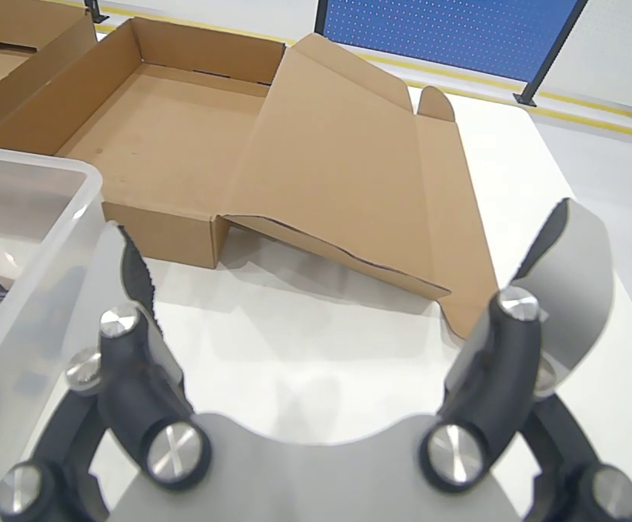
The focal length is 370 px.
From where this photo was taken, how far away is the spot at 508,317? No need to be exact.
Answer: approx. 3 inches
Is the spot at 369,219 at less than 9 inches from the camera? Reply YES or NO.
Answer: NO
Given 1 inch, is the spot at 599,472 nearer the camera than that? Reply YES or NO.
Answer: NO
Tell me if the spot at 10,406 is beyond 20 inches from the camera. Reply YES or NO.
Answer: NO
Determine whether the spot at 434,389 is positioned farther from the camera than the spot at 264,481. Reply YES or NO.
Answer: YES
